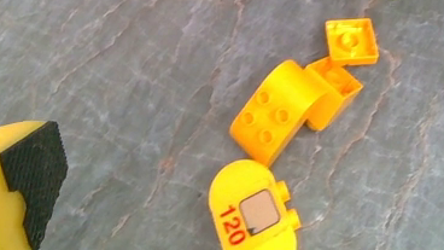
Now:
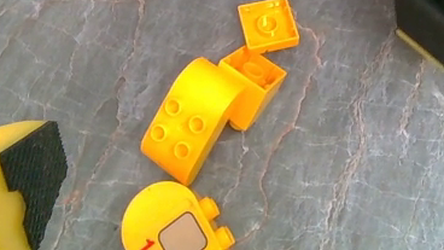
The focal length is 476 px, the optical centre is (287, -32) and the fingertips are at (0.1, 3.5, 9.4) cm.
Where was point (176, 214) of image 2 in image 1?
[256, 189]
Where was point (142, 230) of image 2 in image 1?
[227, 197]
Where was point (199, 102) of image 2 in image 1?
[287, 96]
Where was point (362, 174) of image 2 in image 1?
[422, 190]
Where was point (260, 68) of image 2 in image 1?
[339, 78]
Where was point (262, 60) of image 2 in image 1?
[342, 72]
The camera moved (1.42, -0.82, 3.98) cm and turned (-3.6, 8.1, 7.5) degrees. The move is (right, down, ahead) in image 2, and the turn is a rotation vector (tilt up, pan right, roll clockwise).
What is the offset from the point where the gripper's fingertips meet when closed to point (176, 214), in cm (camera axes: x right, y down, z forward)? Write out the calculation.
In image 1: (256, 189)
Lens distortion: small
With the camera's turn undone = (256, 189) rotated by (3.6, -8.1, -7.5) degrees = (216, 163)
Shift in y = 163 − 214 = -51 px
Pixels from centre = 163 − (-32) = 195 px
Depth = (focal length × move down − pixels from centre × move ahead) / shift = (476 × (-0.82) − 195 × 3.98) / (-51) = (-390.32 − 776.1) / (-51) = -1166.42 / (-51) = 22.9 cm
Right of the camera = (x − centre x) × depth / focal length = (176 − 287) × 22.9 / 476 = -5.3 cm
Down from the camera = (y − centre y) × depth / focal length = (214 − (-32)) × 22.9 / 476 = 11.8 cm
From the fingertips = (right, down, depth) − fingertips = (-5.3, 11.8, 22.9) − (0.1, 3.5, 9.4) = (-5.4, 8.3, 13.5) cm
Between the fingers? no
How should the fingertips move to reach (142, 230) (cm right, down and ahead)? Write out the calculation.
In image 1: (227, 197)
Lens distortion: small
With the camera's turn undone = (227, 197) rotated by (3.6, -8.1, -7.5) degrees = (189, 176)
Shift in y = 176 − 230 = -54 px
Pixels from centre = 176 − (-32) = 208 px
Depth = (focal length × move down − pixels from centre × move ahead) / shift = (476 × (-0.82) − 208 × 3.98) / (-54) = (-390.32 − 827.84) / (-54) = -1218.16 / (-54) = 22.6 cm
Right of the camera = (x − centre x) × depth / focal length = (142 − 287) × 22.6 / 476 = -6.9 cm
Down from the camera = (y − centre y) × depth / focal length = (230 − (-32)) × 22.6 / 476 = 12.4 cm
From the fingertips = (right, down, depth) − fingertips = (-6.9, 12.4, 22.6) − (0.1, 3.5, 9.4) = (-7.0, 8.9, 13.2) cm
Between the fingers? no
